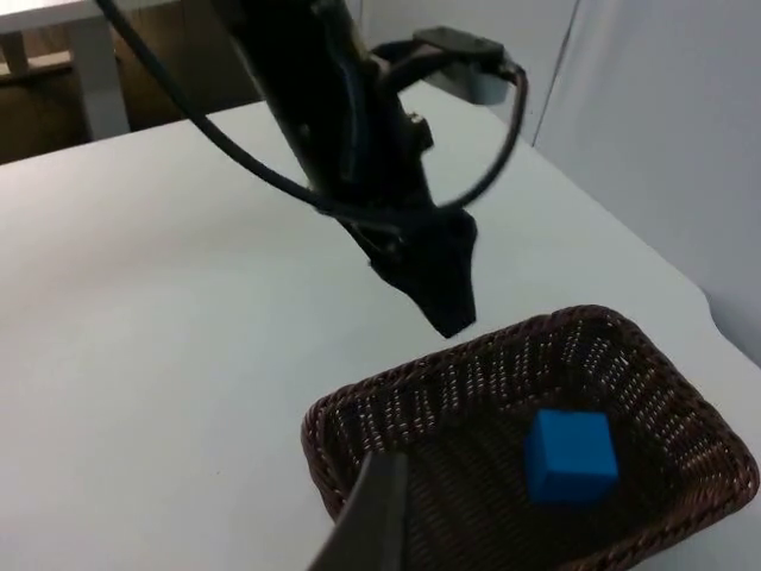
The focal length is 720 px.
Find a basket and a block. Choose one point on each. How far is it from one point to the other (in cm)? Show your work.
Basket: pixel (357, 411), depth ≈ 52.9 cm
Block: pixel (572, 459), depth ≈ 50.8 cm
Gap across the image ≈ 15.4 cm
Depth gap = 52.9 - 50.8 = 2.1 cm
Distance = √(gap across the image² + depth gap²) = √(15.4² + 2.1²) = 15.5 cm
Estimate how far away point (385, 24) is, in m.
1.048
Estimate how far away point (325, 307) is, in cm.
66.7
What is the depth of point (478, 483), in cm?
55.0
